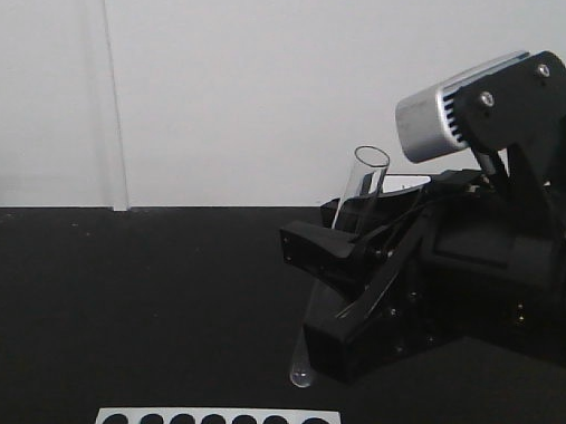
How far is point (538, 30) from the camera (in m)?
0.88
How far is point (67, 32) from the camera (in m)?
0.88
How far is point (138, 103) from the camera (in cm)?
92.3
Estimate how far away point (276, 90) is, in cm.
91.9
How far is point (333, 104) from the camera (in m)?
0.92
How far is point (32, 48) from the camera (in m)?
0.89
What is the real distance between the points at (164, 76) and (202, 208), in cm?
25.2
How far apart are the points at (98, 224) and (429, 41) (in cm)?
63.0
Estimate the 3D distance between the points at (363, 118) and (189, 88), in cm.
29.9
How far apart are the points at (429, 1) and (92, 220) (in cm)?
67.2
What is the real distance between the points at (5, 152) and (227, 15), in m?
0.47
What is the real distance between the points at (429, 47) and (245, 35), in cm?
29.8
